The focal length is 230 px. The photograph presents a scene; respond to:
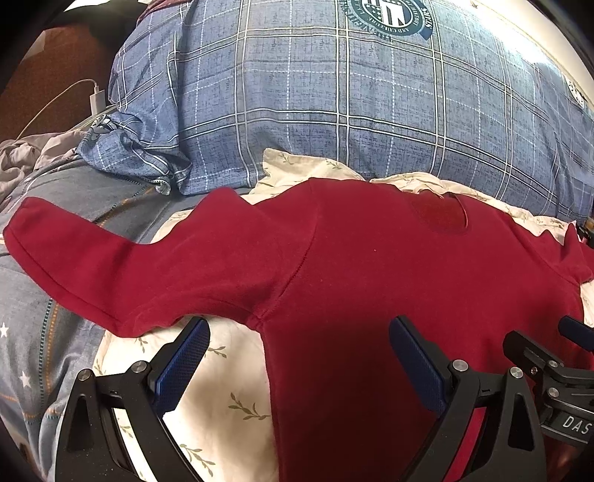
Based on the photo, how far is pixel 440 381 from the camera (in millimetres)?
60

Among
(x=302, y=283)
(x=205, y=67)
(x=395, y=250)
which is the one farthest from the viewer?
(x=205, y=67)

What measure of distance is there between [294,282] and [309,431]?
0.319ft

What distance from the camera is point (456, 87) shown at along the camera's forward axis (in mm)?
226

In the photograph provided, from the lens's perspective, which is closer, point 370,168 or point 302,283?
point 302,283

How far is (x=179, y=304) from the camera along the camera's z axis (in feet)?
0.436

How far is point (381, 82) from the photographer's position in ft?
0.815

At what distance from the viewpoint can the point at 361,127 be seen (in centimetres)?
27.8

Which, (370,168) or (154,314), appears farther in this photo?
(370,168)

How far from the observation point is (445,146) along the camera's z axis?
27.0cm

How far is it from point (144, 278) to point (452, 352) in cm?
25.8

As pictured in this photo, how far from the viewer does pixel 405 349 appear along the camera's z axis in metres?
0.092

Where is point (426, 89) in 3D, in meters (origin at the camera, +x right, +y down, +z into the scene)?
(0.191, -0.246, 0.241)

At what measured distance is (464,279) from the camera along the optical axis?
0.539ft

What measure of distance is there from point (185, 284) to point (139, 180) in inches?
9.92

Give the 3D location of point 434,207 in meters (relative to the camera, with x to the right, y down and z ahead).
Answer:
(0.164, -0.054, 0.240)

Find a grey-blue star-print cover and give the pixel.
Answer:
(26, 334)

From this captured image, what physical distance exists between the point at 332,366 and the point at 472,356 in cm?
10.6
